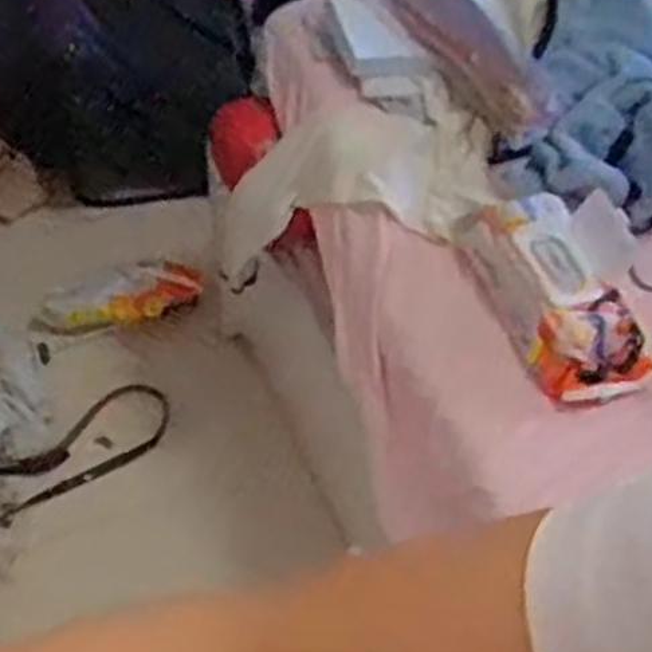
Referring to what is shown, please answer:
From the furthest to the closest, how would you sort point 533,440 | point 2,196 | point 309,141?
point 2,196
point 309,141
point 533,440

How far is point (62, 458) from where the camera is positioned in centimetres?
169.4

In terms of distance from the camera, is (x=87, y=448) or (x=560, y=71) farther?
(x=87, y=448)

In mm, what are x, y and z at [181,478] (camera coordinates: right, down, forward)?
(-236, 250, 1717)

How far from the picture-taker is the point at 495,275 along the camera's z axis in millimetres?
1109

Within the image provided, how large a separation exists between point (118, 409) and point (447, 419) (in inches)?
32.31

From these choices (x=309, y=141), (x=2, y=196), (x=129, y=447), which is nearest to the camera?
(x=309, y=141)

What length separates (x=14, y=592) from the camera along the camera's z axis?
4.963ft

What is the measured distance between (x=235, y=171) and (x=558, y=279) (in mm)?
545

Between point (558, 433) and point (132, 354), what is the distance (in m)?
0.92

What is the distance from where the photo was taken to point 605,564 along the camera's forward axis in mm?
249

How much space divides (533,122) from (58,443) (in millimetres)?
920

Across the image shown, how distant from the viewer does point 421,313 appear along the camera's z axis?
43.66 inches

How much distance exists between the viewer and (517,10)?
1451 millimetres

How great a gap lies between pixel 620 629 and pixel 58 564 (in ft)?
4.71

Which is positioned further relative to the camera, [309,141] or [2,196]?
[2,196]

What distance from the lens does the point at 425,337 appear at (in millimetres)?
1097

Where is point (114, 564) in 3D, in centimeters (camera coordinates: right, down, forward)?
(-32.4, 36.6, 160.2)

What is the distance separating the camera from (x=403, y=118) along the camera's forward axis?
1238 mm

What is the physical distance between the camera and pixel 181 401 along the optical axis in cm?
176.7

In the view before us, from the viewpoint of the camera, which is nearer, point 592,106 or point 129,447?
point 592,106

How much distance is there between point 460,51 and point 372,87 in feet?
0.39

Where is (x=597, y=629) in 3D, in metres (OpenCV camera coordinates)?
(0.065, 0.072, 0.243)
